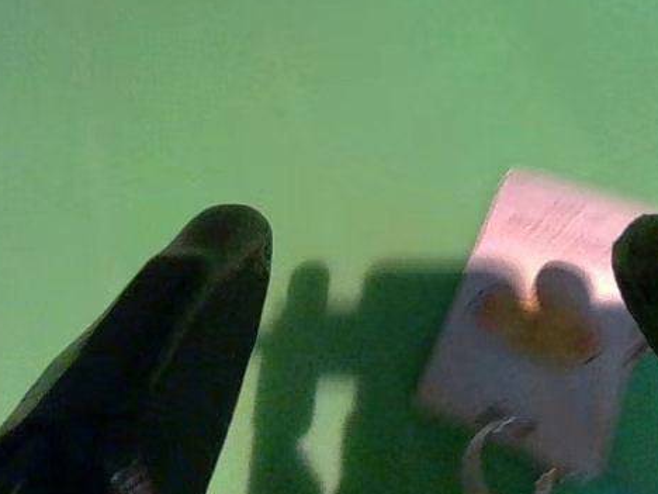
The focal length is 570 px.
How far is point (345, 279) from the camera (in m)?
0.18
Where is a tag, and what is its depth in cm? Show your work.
Position in the image: (540, 344)
Endpoints: (505, 442), (592, 192)
Apparent size = √((592 - 505)² + (442 - 192)²) = 265 px
Real size ≈ 8.1 cm
Depth = focal length · real size / apparent size = 570 · 8.1 / 265 = 17.4 cm
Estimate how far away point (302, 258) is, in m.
0.18
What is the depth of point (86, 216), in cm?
19.9
